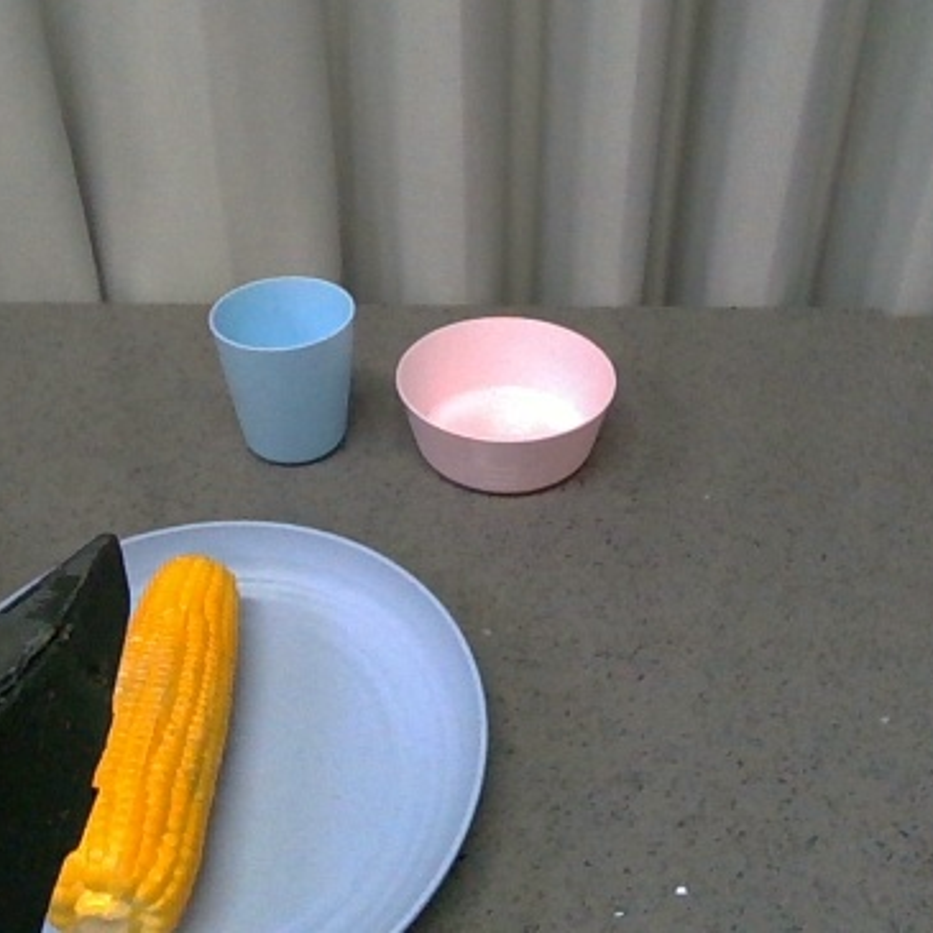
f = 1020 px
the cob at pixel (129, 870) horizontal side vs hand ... left
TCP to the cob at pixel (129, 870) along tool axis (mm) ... 111
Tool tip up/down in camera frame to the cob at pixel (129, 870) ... down
